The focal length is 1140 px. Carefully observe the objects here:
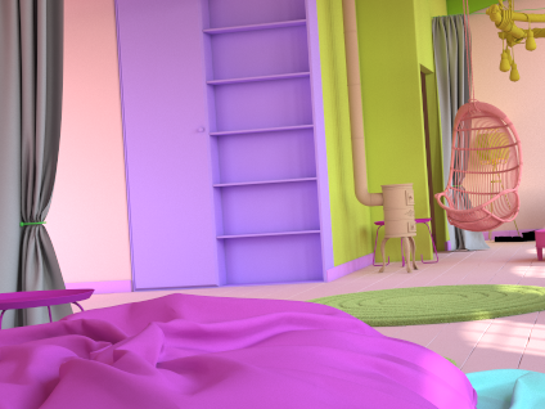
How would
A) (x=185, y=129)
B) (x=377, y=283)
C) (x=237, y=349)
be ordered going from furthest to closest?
(x=185, y=129) → (x=377, y=283) → (x=237, y=349)

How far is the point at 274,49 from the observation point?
1043 centimetres

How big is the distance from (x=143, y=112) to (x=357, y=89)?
203 centimetres

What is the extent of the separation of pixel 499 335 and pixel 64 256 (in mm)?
5754

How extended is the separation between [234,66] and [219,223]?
4.77 ft

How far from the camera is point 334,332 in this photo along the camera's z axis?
11.7 feet

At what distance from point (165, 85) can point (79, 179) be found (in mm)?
1215

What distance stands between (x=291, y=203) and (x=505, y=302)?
12.3ft

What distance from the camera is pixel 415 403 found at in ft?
9.96

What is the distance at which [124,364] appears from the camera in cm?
278

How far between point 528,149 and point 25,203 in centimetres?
1019

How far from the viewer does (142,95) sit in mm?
10533

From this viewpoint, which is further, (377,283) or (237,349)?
(377,283)

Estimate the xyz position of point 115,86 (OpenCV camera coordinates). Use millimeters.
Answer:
(-1454, -1092, 10626)

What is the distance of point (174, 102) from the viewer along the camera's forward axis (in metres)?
10.4

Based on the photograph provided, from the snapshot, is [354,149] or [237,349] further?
[354,149]

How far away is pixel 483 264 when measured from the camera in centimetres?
1088

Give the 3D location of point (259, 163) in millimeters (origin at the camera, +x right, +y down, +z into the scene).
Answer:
(-121, -375, 10509)

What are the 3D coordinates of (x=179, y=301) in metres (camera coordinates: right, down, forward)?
(-0.32, 0.33, 3.92)

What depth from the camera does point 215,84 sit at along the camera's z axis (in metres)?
10.5

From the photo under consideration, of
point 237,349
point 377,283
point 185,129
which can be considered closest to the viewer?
point 237,349

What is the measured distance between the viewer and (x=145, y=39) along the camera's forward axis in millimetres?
10507
